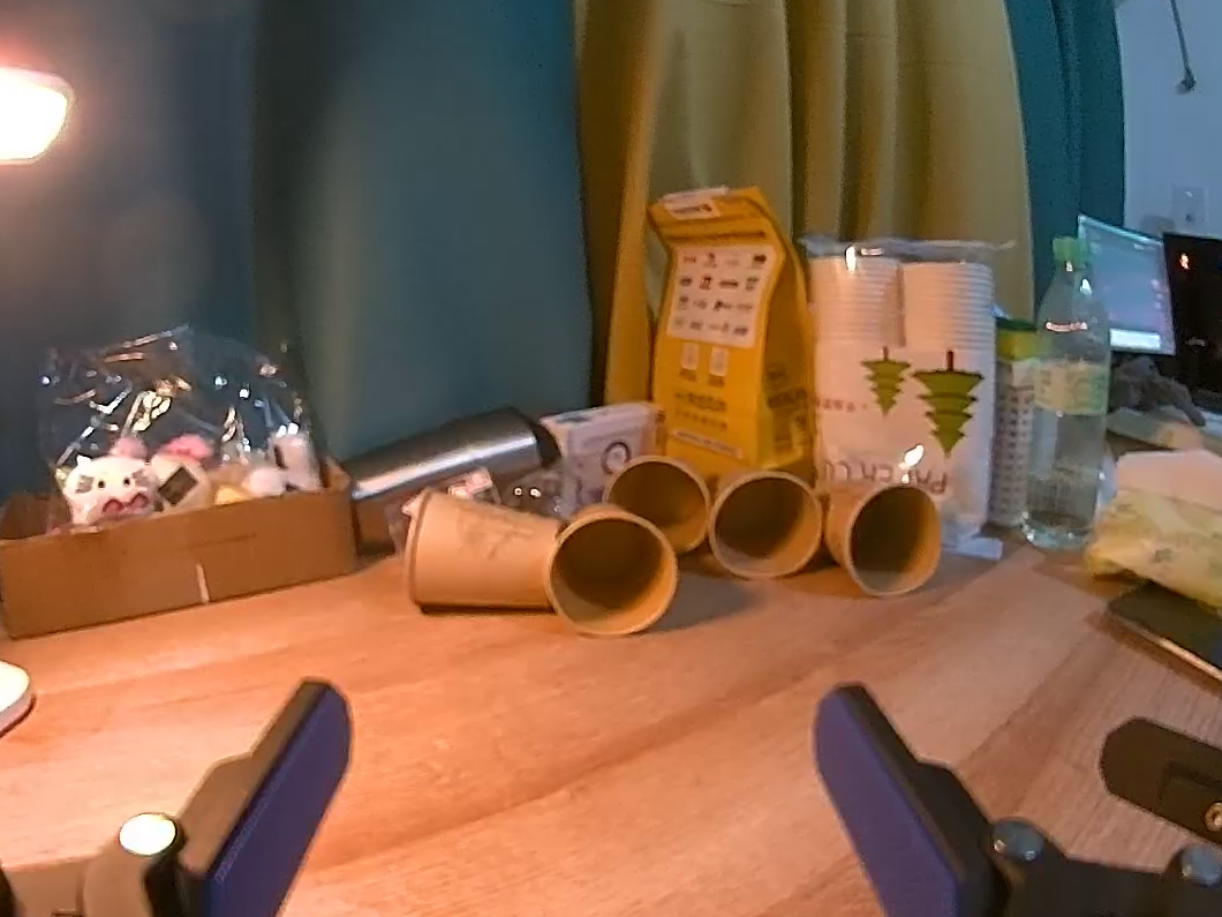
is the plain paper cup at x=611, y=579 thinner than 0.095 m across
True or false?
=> True
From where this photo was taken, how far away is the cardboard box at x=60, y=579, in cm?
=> From the viewpoint of this photo, the cardboard box at x=60, y=579 is 35.8 cm away.
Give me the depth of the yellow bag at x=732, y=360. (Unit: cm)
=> Along the camera's viewing axis, the yellow bag at x=732, y=360 is 53.5 cm out.
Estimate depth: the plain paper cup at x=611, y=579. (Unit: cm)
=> Measured from the camera, the plain paper cup at x=611, y=579 is 41.1 cm away.
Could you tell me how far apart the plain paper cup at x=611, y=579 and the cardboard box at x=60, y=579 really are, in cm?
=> A straight line from the plain paper cup at x=611, y=579 to the cardboard box at x=60, y=579 would be 34.7 cm long.
